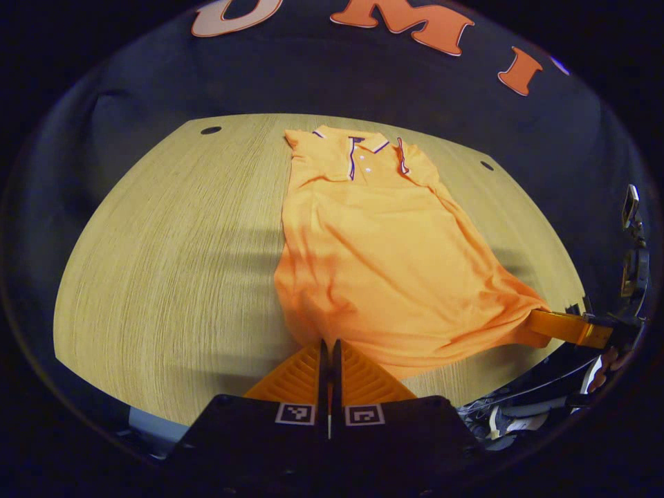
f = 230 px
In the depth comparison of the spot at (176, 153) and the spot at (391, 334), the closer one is the spot at (391, 334).
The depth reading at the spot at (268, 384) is 3.4 in.
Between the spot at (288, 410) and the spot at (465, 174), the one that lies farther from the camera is the spot at (465, 174).
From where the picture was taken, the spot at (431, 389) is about 6.2 in away.
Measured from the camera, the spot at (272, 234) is 10.1 in away.
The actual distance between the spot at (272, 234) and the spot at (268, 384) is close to 7.8 in.
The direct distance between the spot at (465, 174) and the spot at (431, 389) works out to 21.0 in.
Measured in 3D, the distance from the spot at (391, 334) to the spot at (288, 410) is 5.8 in.
